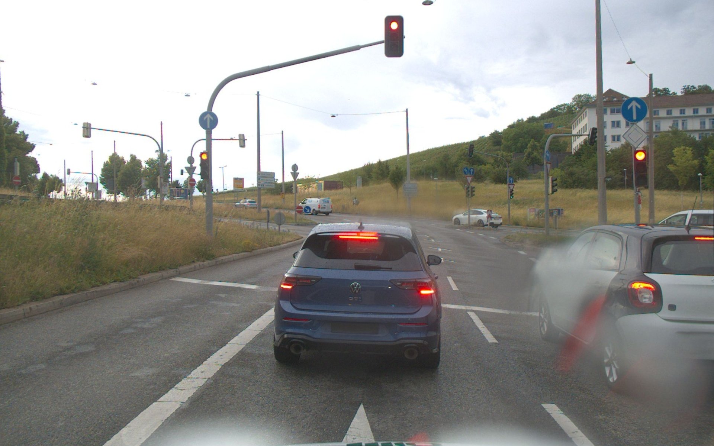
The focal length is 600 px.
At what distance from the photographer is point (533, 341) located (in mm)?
7905

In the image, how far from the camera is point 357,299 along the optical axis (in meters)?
5.73

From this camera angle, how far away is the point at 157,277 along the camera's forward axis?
42.7 ft

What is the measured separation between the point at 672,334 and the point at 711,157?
7910cm

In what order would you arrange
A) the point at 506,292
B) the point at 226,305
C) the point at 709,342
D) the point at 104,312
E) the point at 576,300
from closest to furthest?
the point at 709,342, the point at 576,300, the point at 104,312, the point at 226,305, the point at 506,292

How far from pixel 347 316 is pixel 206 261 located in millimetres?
11597

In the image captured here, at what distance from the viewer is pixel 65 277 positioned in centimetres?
1022

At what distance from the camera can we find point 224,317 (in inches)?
355

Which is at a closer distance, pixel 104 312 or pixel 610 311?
pixel 610 311

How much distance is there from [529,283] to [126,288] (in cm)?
935

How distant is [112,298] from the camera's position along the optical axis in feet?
34.2

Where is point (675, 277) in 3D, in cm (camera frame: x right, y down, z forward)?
(279, 49, 536)

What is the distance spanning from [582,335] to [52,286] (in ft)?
25.9

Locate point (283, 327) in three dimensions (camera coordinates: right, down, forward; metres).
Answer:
(-0.78, 1.01, 5.86)

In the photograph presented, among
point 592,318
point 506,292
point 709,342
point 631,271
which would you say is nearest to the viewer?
point 709,342

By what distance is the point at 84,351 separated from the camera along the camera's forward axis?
6.66 meters

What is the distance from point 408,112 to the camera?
69.0 meters

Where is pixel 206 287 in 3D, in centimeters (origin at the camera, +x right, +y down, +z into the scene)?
(-322, 133, 1232)

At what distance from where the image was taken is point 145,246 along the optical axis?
12470mm

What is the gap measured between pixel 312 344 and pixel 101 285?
6997 mm

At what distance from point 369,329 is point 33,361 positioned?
11.4 ft

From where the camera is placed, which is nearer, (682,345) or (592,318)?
(682,345)

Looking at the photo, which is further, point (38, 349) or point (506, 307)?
point (506, 307)
